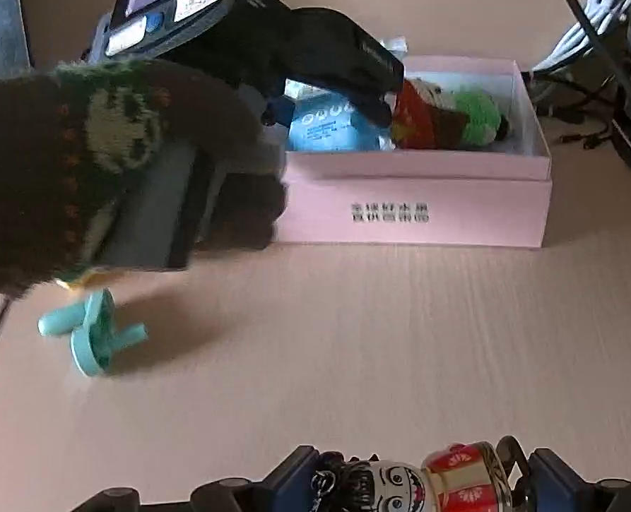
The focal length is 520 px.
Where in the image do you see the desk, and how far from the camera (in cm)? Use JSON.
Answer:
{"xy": [415, 351], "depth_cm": 27.8}

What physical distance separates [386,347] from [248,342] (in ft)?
0.258

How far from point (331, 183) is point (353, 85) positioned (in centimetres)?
7.7

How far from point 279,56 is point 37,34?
1.516 feet

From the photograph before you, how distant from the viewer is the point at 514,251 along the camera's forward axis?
13.08 inches

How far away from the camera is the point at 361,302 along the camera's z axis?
1.029ft

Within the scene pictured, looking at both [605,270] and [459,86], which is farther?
[459,86]

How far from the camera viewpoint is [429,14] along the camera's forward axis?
1.552ft

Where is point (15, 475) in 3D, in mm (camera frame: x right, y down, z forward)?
(-175, 111, 247)

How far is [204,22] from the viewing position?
192mm

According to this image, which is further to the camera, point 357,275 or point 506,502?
point 357,275

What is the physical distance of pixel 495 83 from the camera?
444 millimetres

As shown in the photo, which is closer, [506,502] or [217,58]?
[506,502]

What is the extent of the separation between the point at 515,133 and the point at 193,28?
308 millimetres

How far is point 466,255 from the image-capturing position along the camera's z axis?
0.335m

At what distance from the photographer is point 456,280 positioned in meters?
0.317

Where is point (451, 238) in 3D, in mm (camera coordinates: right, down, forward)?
(85, -12, 333)

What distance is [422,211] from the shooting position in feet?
1.061
